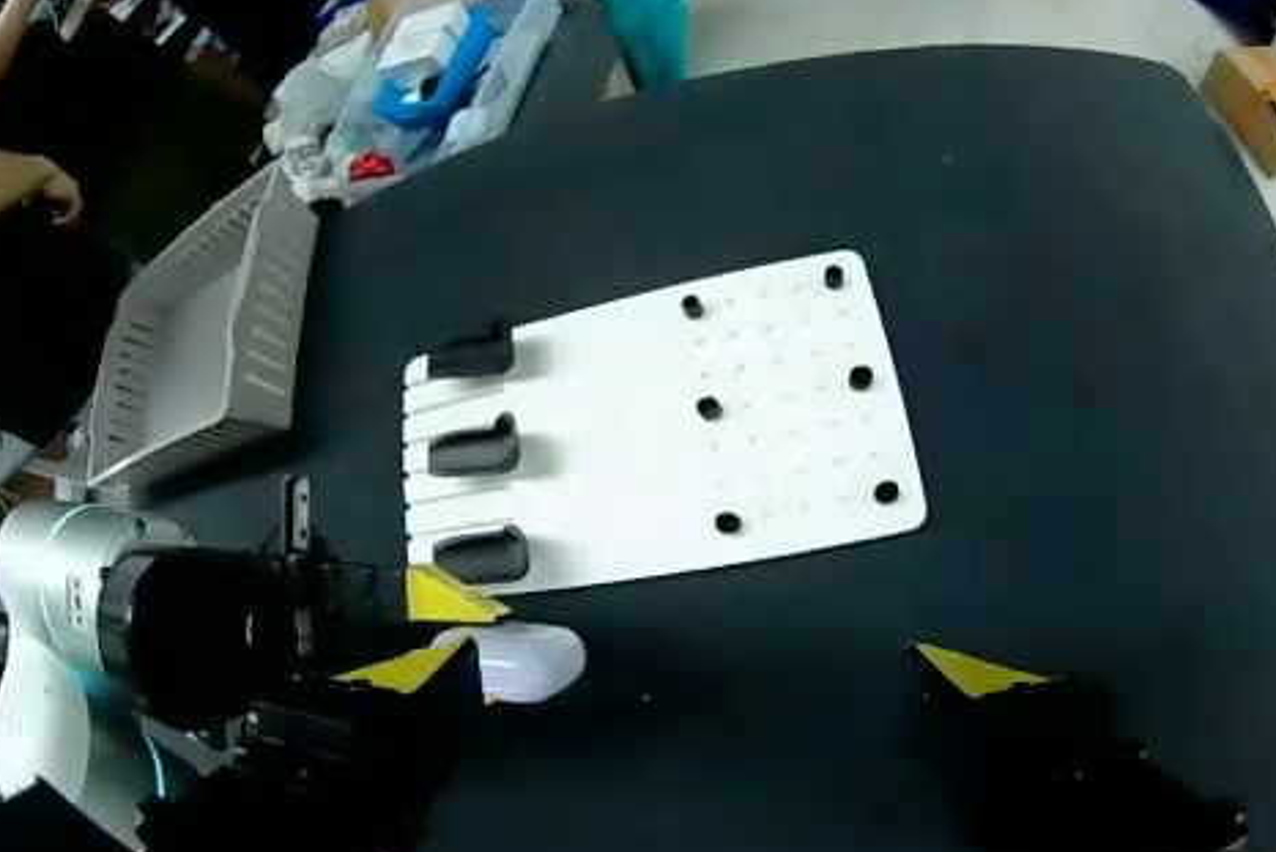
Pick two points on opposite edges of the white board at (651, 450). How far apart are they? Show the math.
Actual size ≈ 15.5 cm
Endpoints: (623, 301), (675, 570)
Apparent size = sqrt((675 - 623)^2 + (570 - 301)^2) = 274 px
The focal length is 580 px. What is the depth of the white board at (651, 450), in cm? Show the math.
Depth = focal length * actual size / apparent size = 580 * 15.5 / 274 = 32.8 cm
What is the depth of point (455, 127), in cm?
55.5
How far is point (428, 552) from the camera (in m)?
0.324
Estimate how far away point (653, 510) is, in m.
0.300
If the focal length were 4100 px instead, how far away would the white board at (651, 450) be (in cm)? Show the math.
Depth = focal length * actual size / apparent size = 4100 * 15.5 / 274 = 231.9 cm
